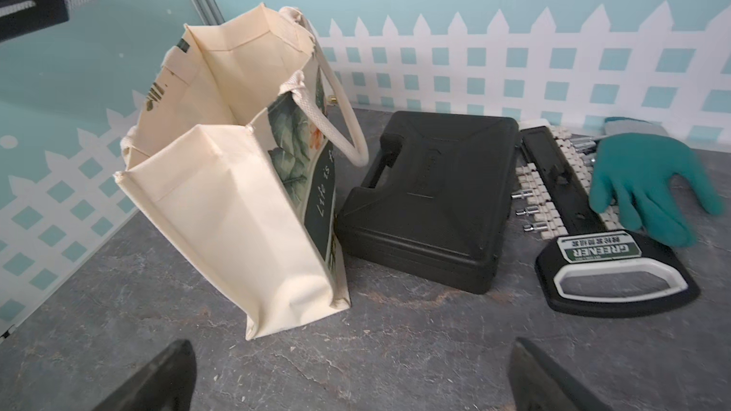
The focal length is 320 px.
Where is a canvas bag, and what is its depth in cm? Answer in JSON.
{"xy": [228, 177], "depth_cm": 27.6}
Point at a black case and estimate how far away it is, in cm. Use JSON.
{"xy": [425, 225], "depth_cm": 36.5}
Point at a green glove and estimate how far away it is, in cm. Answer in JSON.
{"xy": [639, 159], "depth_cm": 39.2}
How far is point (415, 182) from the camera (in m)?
0.41
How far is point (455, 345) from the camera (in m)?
0.33
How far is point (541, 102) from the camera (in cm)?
52.3
